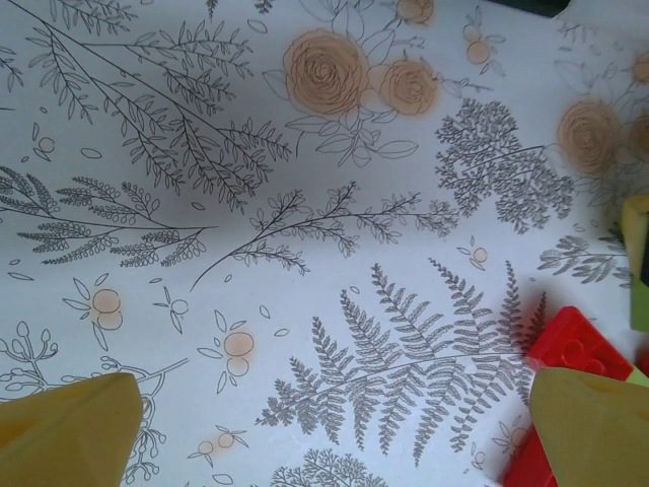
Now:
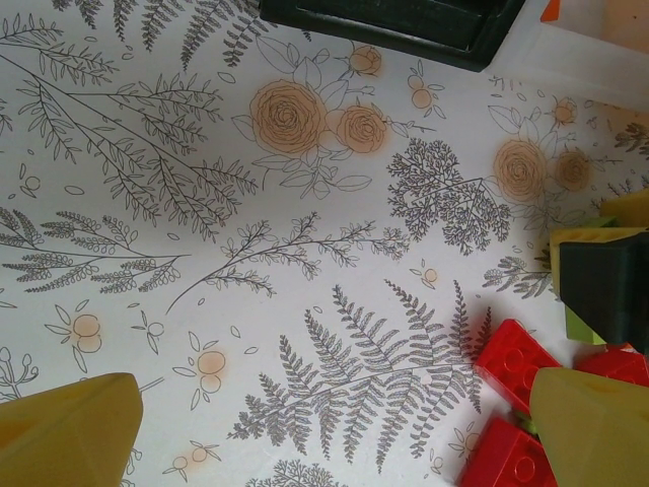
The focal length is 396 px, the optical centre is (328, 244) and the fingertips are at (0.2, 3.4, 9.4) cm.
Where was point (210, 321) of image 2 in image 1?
[237, 299]
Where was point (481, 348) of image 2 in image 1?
[533, 337]
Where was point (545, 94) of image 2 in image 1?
[623, 47]
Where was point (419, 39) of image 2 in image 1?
out of view
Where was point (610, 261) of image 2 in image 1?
out of view
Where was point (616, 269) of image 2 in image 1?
out of view
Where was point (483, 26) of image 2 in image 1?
out of view
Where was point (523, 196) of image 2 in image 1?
[590, 167]
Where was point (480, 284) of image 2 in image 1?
[535, 266]
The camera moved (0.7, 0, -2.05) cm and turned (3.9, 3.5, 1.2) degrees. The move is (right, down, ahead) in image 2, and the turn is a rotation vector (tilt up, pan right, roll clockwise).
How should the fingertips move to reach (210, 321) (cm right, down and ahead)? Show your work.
Same point in image 1: (237, 299)
Lens distortion: small
With the camera's turn undone = (237, 299) rotated by (-3.9, -3.5, -1.2) degrees = (211, 330)
Disparity in y = 330 - 321 = 9 px, too small to triangulate
Depth by eye: about 19.1 cm
Right of the camera = (x - centre x) * depth / focal length = (210 - 328) * 19.1 / 396 = -5.7 cm
Down from the camera = (y - centre y) * depth / focal length = (321 - 244) * 19.1 / 396 = 3.7 cm
From the fingertips = (right, down, depth) - fingertips = (-5.7, 3.7, 19.1) - (0.2, 3.4, 9.4) = (-5.9, 0.3, 9.7) cm
If I closed now, would that point be between the fingertips? no
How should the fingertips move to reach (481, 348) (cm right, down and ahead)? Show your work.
Same point in image 1: (533, 337)
Lens distortion: small
With the camera's turn undone = (533, 337) rotated by (-3.9, -3.5, -1.2) degrees = (509, 359)
Disparity in x = 509 - 481 = 28 px
Pixels from centre = 509 - 328 = 181 px
Depth = (focal length * move right - pixels from centre * move ahead) / disparity = (396 * 0.7 - 181 * (-2.05)) / 28 = (277.2 - (-371.05)) / 28 = 648.25 / 28 = 23.2 cm
Right of the camera = (x - centre x) * depth / focal length = (481 - 328) * 23.2 / 396 = 9.0 cm
Down from the camera = (y - centre y) * depth / focal length = (348 - 244) * 23.2 / 396 = 6.1 cm
From the fingertips = (right, down, depth) - fingertips = (9.0, 6.1, 23.2) - (0.2, 3.4, 9.4) = (8.8, 2.7, 13.8) cm
If I closed now, would that point be between the fingertips? no
